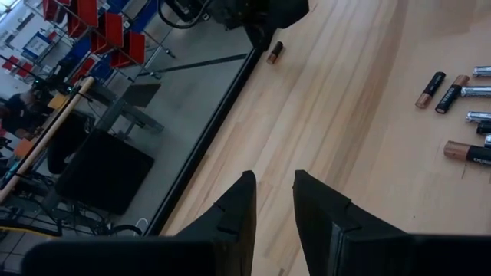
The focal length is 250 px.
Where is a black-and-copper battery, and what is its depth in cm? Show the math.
Location: (453, 94)
Endpoints: (438, 113), (466, 75)
Span in pixels = √((466 - 438)² + (113 - 75)²) = 47 px
True span ≈ 4.7 cm
Depth = focal length × true span / span in pixels = 250 × 4.7 / 47 = 25.0 cm
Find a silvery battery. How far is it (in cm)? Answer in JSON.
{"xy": [478, 117], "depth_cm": 21.9}
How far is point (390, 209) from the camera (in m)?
0.231
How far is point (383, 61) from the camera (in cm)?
32.5
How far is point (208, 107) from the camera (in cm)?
231.8
